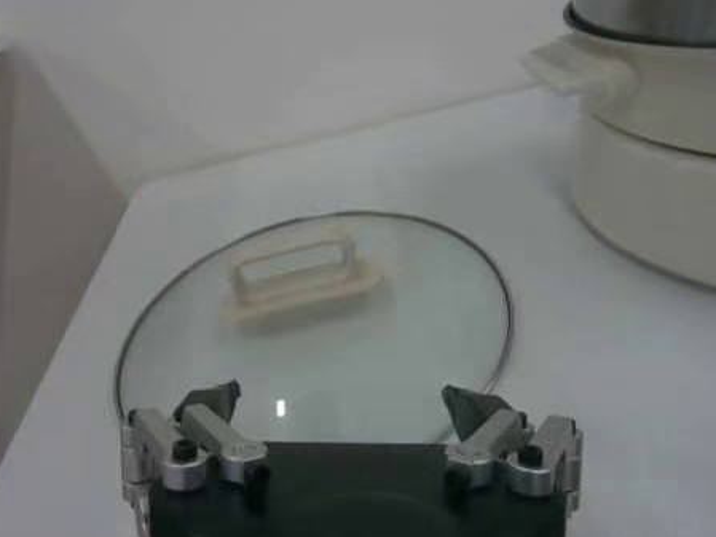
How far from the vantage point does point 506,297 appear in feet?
1.186

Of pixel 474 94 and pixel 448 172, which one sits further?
pixel 474 94

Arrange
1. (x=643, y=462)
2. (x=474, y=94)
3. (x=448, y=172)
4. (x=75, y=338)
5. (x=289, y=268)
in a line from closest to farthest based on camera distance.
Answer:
1. (x=643, y=462)
2. (x=289, y=268)
3. (x=75, y=338)
4. (x=448, y=172)
5. (x=474, y=94)

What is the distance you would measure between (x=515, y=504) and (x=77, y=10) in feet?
2.033

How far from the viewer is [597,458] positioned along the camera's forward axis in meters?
0.266

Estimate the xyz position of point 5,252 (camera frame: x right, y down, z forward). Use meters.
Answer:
(-0.476, -0.021, 0.672)

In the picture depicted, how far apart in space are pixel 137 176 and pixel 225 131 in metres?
0.128

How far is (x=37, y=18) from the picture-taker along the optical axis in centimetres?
53.1

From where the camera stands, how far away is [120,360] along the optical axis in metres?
0.375

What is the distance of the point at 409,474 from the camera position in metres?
0.152

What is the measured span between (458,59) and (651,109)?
36.3cm

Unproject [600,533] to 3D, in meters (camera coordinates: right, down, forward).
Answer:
(0.108, 0.118, 0.241)

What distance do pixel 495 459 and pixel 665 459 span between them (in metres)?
0.155

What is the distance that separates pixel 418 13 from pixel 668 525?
0.536 m

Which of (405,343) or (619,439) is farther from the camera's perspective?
(405,343)

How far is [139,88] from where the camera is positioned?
0.587m

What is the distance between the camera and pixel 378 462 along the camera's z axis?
0.157 meters

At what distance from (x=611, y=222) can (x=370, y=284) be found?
0.171 meters

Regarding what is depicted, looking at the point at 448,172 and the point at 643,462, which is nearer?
the point at 643,462

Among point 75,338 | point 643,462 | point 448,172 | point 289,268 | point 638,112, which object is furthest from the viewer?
point 448,172

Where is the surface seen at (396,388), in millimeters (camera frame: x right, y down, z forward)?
(22, 72, 319)

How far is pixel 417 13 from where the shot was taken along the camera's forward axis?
1.934 feet

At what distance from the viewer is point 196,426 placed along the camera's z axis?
166mm
